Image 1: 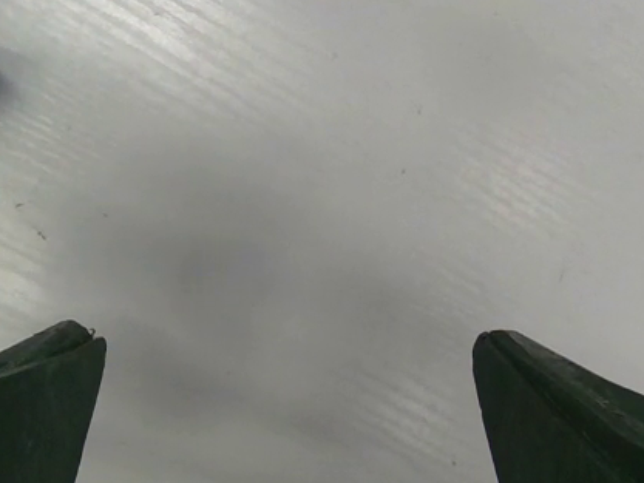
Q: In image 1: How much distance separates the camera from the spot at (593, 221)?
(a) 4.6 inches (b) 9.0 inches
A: b
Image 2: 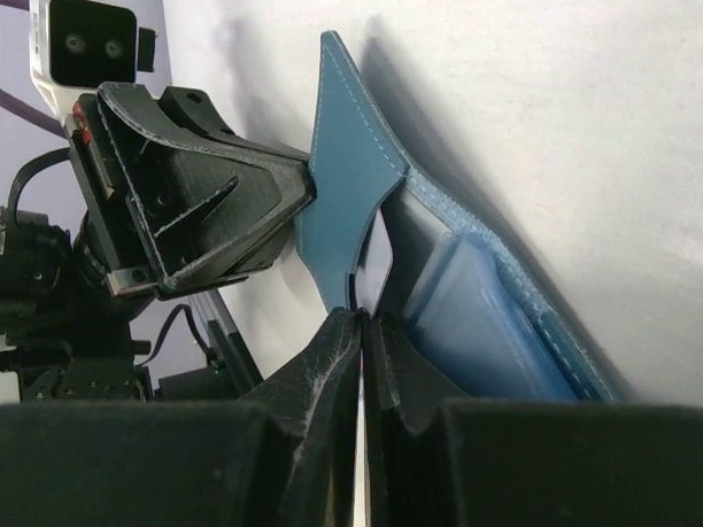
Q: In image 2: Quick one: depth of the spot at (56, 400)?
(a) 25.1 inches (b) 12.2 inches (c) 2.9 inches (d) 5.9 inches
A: b
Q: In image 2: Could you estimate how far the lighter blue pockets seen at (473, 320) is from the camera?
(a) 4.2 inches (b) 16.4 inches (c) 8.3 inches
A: a
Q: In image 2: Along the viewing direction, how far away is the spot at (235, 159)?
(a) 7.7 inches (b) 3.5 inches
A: a
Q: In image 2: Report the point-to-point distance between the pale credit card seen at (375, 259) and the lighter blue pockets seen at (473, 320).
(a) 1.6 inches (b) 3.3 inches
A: a
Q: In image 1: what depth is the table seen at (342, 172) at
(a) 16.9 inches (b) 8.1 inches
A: b
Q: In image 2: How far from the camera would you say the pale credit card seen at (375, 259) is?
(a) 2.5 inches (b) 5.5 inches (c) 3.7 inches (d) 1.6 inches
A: b
